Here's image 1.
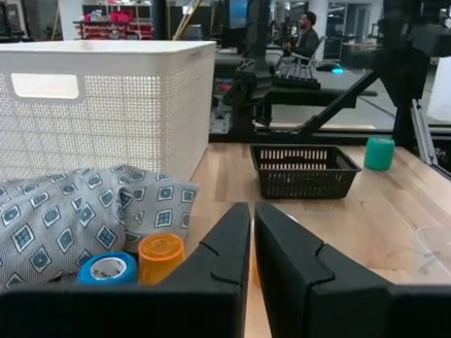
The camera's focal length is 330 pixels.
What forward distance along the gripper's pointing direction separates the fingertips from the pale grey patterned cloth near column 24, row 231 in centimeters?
17.9 cm
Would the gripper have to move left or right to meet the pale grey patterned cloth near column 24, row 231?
Left
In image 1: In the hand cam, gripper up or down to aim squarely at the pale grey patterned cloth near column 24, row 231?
Down
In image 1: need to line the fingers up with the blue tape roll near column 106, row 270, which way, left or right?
Left
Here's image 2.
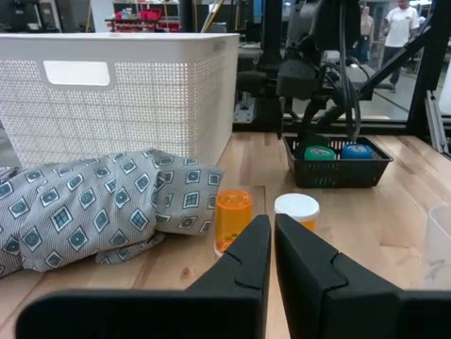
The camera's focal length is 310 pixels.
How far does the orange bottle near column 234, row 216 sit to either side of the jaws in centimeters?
Left 2.2 cm
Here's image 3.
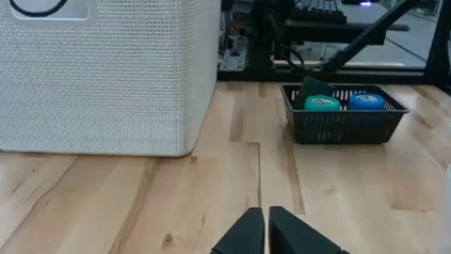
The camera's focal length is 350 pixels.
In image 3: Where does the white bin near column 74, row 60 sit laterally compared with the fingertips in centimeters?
Left 18.3 cm
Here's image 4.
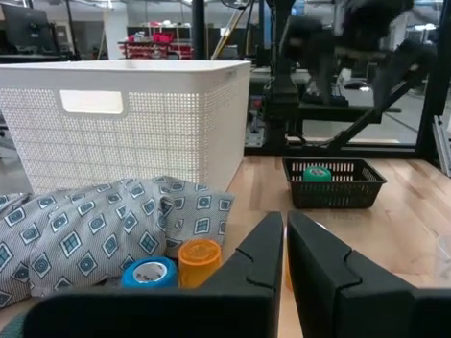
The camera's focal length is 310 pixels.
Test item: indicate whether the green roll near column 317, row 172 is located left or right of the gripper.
Right
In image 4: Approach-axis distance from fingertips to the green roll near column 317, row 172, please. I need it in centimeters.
39.3 cm
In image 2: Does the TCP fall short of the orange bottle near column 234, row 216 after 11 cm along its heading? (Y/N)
Y
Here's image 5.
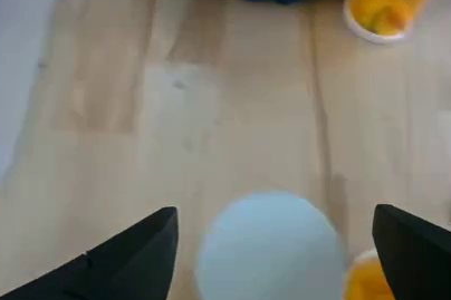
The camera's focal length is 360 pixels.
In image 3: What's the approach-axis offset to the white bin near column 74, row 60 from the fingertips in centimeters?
28.3 cm
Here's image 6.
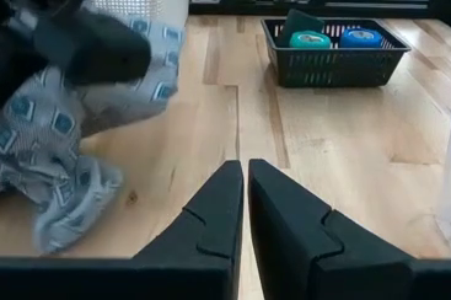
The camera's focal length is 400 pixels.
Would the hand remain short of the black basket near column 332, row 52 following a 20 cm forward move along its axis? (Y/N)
Y
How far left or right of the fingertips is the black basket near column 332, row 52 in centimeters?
Right 13.0 cm
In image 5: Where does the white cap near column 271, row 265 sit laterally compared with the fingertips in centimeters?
Left 0.4 cm
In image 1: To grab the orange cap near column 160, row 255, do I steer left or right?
Left
